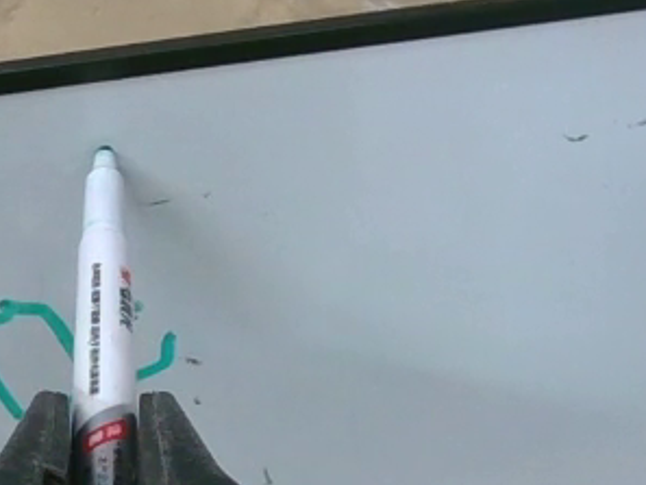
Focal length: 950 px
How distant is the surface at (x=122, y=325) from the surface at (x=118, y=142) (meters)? roughly 0.058 metres
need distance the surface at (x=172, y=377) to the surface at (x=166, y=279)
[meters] roughly 0.030 metres
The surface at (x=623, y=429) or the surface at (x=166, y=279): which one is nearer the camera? the surface at (x=166, y=279)
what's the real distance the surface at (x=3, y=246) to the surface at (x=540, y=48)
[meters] roughly 0.121 metres
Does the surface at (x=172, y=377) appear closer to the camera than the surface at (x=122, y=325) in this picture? no
